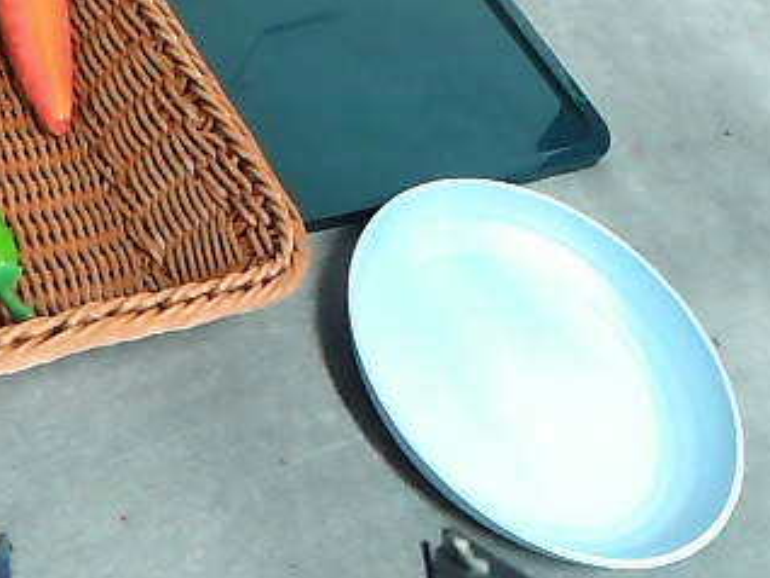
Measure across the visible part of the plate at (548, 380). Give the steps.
Physical span ≈ 19.8 cm
Edges: (379, 211), (708, 539)
Span in the image = √((708 - 379)² + (539 - 211)²) = 465 px
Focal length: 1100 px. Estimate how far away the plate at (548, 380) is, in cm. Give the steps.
Distance = focal length × physical span / span in the image = 1100 × 19.8 / 465 = 46.8 cm
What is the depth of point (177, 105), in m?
0.442
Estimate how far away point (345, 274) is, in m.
0.500
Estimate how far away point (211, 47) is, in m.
0.545
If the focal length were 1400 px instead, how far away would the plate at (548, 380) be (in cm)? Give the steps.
Distance = focal length × physical span / span in the image = 1400 × 19.8 / 465 = 59.6 cm
